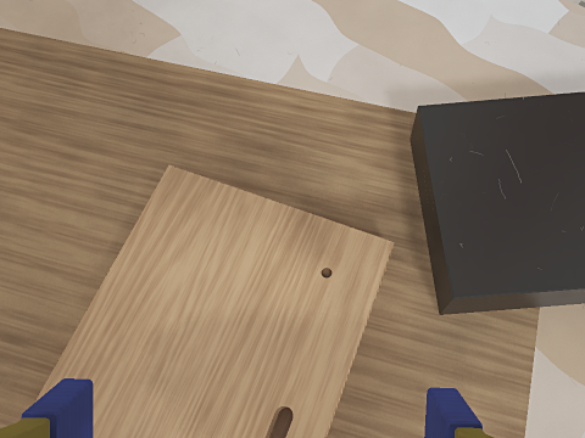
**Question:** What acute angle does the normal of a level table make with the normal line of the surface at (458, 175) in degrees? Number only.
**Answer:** 0

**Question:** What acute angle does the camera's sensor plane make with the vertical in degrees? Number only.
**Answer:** 67

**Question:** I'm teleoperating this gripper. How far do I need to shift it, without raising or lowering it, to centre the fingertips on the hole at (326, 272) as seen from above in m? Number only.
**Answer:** 0.08

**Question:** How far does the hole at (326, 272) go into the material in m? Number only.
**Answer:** 0.01

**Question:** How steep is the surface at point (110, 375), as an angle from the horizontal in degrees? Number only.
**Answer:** 0

